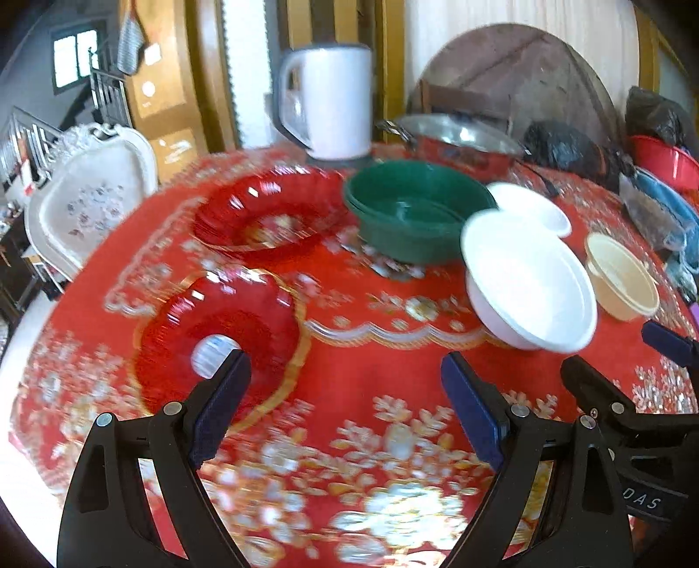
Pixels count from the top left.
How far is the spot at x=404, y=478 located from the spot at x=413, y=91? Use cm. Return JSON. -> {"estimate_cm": 117.4}
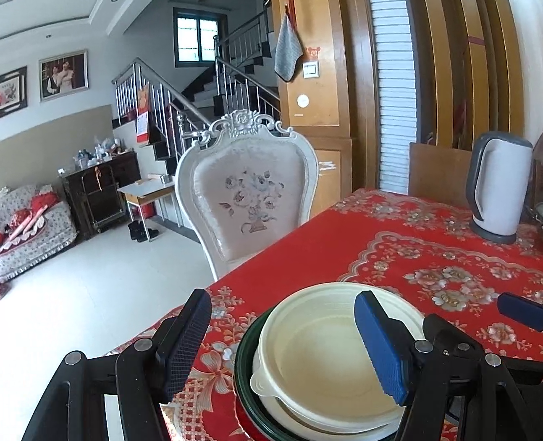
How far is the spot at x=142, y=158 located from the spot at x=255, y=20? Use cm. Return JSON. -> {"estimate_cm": 319.3}
